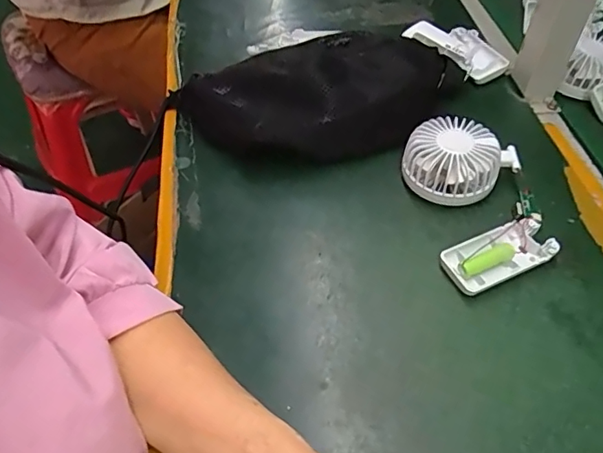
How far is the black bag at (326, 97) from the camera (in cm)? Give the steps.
Opposite edges: (194, 125), (447, 62)
Actual size ≈ 27.9 cm
Apparent size = √((447 - 194)² + (125 - 62)²) = 261 px
Focal length ≈ 510 px
Depth = focal length · actual size / apparent size = 510 · 27.9 / 261 = 54.5 cm
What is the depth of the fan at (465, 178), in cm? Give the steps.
Opposite edges: (437, 117), (510, 278)
Actual size ≈ 16.0 cm
Apparent size = √((510 - 437)² + (278 - 117)²) = 177 px
Depth = focal length · actual size / apparent size = 510 · 16.0 / 177 = 46.1 cm
